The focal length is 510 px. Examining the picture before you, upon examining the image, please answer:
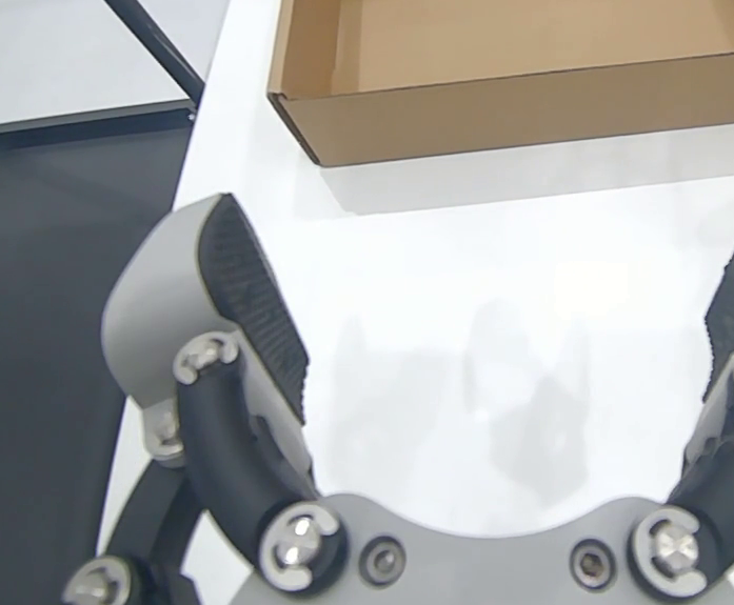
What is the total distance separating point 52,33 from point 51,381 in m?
1.083

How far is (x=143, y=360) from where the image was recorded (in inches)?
3.94

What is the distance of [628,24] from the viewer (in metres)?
0.287

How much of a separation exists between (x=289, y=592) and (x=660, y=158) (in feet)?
0.919

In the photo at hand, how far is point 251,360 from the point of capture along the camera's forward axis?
9.8 cm

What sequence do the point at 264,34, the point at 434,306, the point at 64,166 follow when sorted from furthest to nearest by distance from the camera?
the point at 64,166 > the point at 264,34 > the point at 434,306

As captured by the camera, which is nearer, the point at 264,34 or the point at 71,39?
the point at 264,34

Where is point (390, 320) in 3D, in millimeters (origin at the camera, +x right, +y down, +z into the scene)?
(12, 9, 271)

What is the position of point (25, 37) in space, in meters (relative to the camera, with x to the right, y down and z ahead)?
(-0.824, -0.631, 1.239)

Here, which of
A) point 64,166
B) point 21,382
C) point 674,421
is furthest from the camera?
point 64,166

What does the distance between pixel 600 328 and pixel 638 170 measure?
0.313 feet

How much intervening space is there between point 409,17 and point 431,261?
0.187 metres

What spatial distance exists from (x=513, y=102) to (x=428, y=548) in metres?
0.227

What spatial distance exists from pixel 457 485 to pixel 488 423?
3.0 cm

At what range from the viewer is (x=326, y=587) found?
0.224ft

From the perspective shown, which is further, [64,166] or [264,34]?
[64,166]

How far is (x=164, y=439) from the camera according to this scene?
99 millimetres

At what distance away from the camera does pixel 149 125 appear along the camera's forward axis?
61.9cm

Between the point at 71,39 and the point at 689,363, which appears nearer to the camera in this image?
the point at 689,363

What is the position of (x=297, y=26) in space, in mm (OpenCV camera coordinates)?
(-41, -153, 270)

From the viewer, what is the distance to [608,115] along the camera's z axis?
9.67 inches

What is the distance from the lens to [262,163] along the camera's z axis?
0.319 m

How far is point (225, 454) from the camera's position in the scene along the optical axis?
84 mm
